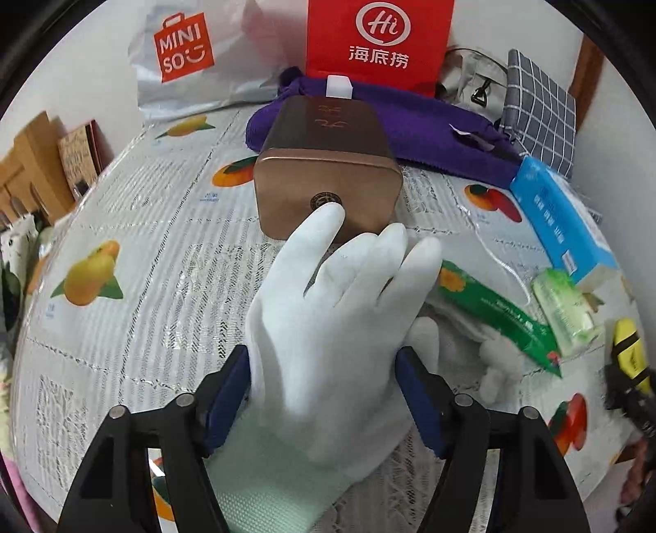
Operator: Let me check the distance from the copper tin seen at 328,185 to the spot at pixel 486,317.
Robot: About 11.4 cm.
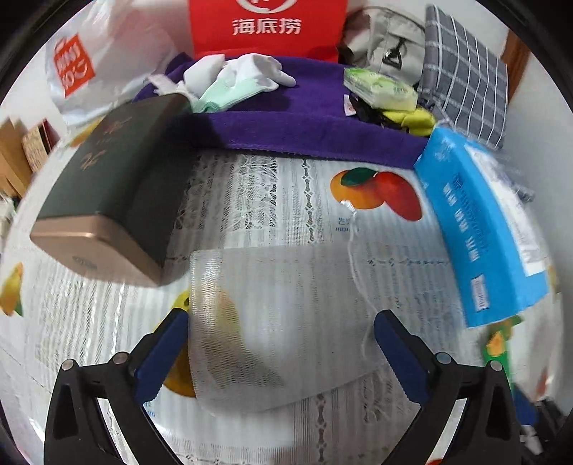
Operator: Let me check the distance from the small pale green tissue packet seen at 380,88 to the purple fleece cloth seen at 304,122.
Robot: About 9.0 cm.
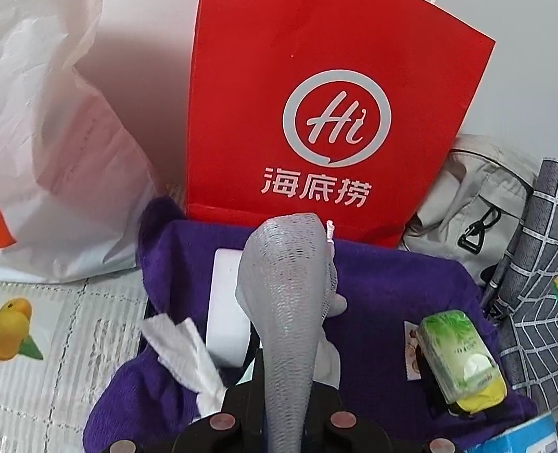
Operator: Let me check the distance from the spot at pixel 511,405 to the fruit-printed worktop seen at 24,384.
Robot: About 43.1 cm.
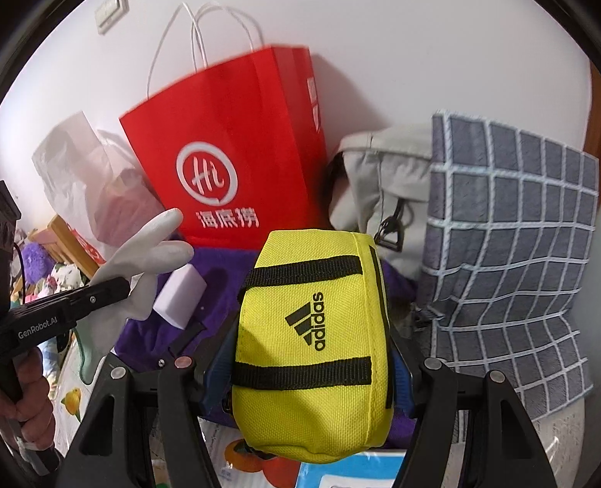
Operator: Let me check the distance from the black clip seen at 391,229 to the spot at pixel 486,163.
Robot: About 12.8 cm.
